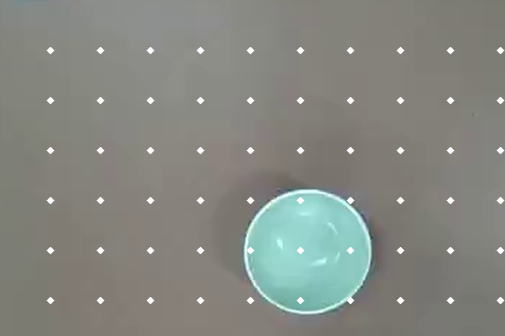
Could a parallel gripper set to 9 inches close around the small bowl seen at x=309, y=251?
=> yes
